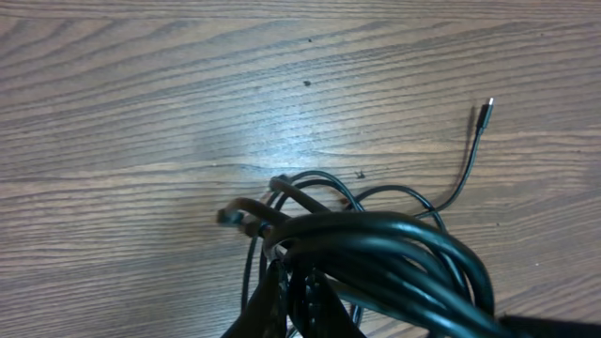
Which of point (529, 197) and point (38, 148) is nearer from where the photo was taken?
point (38, 148)

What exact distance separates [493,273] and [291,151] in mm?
241

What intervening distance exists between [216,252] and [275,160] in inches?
3.60

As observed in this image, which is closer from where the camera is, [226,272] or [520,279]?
[226,272]

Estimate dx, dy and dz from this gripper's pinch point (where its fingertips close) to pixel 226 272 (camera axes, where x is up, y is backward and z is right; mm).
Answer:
(-52, -158, -61)

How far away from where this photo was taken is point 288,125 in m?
0.27

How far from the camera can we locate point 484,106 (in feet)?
1.02

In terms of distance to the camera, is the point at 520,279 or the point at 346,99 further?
the point at 520,279

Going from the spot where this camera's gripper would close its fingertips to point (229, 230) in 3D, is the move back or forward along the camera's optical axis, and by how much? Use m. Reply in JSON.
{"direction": "forward", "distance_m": 0.160}

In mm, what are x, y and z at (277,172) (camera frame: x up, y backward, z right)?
(-2, -266, -21)

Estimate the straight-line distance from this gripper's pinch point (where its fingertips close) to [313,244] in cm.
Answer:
2.1

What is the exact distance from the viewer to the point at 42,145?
9.03 inches

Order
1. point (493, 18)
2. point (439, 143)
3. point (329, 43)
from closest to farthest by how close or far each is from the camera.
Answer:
point (329, 43) → point (439, 143) → point (493, 18)

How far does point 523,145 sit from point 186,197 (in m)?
0.34

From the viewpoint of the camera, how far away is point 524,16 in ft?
1.08

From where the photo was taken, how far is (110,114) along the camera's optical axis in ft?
0.79

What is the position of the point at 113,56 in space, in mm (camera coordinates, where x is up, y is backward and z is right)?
(90, -242, -151)

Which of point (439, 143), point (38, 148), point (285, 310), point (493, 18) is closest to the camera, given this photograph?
point (285, 310)

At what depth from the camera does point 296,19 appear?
275 millimetres

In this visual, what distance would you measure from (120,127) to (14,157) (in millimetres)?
76

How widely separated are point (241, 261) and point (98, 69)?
0.19m

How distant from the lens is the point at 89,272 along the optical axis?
23.2 cm

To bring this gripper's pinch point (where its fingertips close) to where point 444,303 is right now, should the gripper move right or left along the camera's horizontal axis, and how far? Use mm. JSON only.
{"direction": "right", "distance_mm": 36}

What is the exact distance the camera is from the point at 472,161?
0.30m

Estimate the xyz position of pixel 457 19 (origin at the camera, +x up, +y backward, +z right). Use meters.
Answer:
(0.155, -0.312, 0.161)

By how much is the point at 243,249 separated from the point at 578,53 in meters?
0.42

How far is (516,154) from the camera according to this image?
0.32 meters
